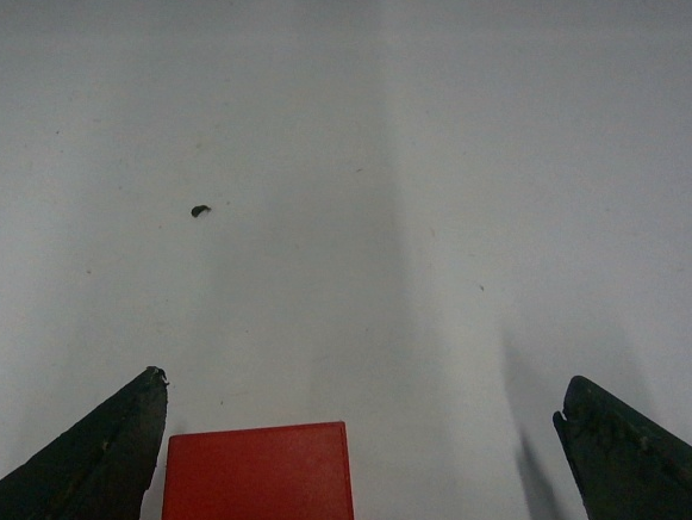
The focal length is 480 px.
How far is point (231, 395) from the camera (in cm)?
13.0
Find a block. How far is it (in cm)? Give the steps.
Position in the image: (257, 490)
Edge pixels: (164, 488), (350, 488)
Size in pixels = 350 − 164 = 186 px
Physical size ≈ 3.4 cm
Depth = focal length × physical size ÷ size in pixels = 480 × 3.4 ÷ 186 = 8.8 cm
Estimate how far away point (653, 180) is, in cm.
16.6
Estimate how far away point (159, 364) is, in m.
0.136
